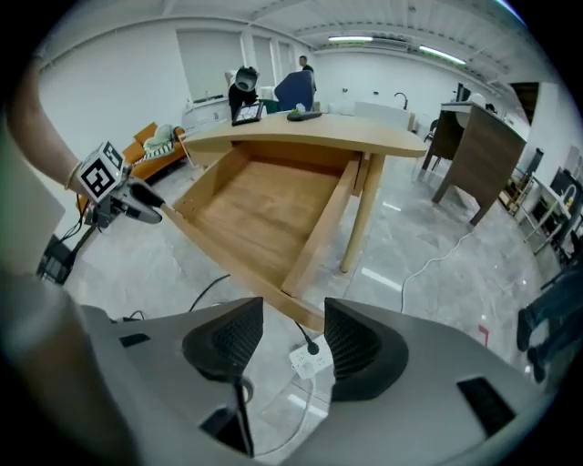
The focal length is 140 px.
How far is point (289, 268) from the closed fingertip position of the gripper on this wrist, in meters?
0.102

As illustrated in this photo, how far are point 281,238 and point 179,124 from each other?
2874 mm

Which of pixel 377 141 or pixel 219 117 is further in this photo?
pixel 219 117

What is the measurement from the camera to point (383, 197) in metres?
0.780

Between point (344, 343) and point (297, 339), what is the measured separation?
0.392 metres

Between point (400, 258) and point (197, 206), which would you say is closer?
point (197, 206)

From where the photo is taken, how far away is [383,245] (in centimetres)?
55.5

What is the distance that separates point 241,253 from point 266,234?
0.056m

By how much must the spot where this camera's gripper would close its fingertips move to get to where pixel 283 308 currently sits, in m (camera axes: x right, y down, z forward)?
(0.001, 0.025, 0.021)

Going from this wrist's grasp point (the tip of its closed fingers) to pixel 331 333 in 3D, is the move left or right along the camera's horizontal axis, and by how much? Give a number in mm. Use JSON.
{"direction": "right", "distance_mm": 40}

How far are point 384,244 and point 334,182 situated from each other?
469mm

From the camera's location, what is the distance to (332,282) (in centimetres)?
47.6

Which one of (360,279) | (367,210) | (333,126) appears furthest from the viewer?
(360,279)

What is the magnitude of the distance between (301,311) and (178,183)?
5.624ft

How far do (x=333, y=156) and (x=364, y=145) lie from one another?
116 mm

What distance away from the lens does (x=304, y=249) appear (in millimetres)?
157

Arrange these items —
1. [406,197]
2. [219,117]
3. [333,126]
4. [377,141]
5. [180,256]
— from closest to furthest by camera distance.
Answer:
[377,141], [333,126], [180,256], [406,197], [219,117]

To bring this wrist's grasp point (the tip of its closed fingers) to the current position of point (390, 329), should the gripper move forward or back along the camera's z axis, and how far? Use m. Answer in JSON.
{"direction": "back", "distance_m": 0.056}

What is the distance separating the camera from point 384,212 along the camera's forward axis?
0.690 meters

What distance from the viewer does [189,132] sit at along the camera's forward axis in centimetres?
103.9

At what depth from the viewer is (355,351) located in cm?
6.3

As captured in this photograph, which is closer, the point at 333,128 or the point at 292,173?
the point at 333,128

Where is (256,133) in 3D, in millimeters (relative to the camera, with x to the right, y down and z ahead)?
(-71, -211, 254)

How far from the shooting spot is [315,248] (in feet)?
0.512

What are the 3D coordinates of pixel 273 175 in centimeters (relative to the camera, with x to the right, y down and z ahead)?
(-4.0, -14.4, 33.5)

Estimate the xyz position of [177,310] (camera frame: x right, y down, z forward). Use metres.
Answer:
(-0.462, 0.327, 0.423)

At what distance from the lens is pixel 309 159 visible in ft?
1.067
